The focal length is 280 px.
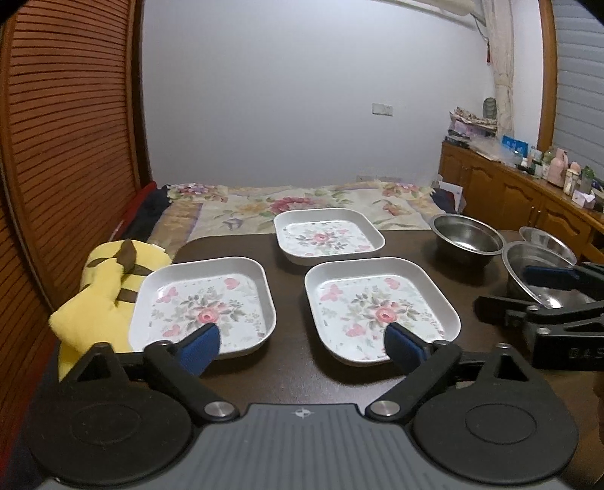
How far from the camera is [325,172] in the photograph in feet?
6.91

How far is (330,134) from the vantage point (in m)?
1.94

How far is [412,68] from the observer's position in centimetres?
166.9

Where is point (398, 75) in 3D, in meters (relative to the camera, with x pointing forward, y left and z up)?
(1.702, -0.693, 1.425)

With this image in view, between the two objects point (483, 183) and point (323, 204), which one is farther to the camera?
point (483, 183)

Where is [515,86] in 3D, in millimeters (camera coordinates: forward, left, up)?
(1373, -1590, 1348)

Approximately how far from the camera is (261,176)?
2066 millimetres

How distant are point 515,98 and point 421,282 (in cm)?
223.1

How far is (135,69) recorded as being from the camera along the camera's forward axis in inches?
30.99

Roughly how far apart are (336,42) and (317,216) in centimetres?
185.7

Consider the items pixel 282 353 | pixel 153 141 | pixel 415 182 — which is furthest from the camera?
pixel 415 182

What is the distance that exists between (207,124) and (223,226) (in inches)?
49.34

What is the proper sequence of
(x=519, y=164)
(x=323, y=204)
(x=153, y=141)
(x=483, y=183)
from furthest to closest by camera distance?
(x=153, y=141), (x=483, y=183), (x=519, y=164), (x=323, y=204)

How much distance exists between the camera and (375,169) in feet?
6.97

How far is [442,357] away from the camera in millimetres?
85

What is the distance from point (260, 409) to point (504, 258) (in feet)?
1.10

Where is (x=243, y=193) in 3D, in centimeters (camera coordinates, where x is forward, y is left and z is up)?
(132.9, 31.1, 33.9)

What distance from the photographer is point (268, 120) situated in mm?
1839

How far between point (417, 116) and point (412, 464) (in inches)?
93.24

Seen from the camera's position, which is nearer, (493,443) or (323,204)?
(493,443)

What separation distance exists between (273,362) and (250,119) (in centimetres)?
197.4

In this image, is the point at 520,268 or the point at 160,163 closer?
the point at 520,268

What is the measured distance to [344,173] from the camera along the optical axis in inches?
83.73
